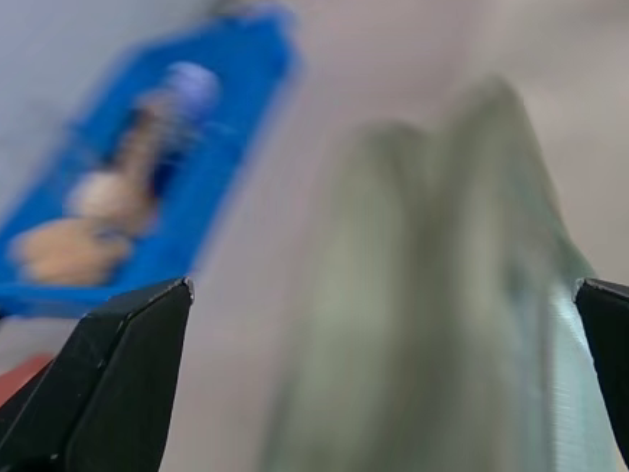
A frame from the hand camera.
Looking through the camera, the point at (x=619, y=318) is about 8.7 cm away.
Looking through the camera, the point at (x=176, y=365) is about 9.4 cm away.
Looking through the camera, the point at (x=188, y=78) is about 59.0 cm away.
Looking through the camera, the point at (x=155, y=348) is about 8.3 cm away.
